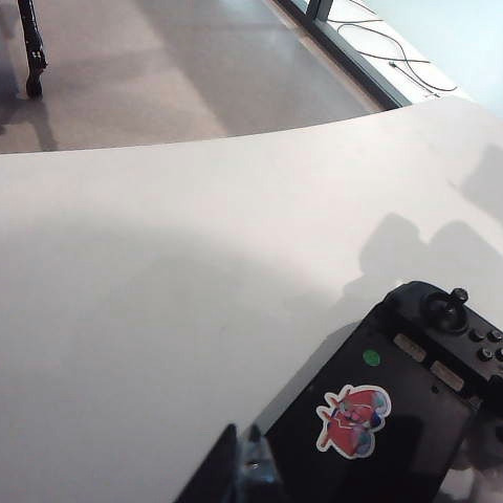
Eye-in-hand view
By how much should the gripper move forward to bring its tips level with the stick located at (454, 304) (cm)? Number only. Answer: 18.9
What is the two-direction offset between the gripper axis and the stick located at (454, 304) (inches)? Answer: right: 4.5 and down: 3.9
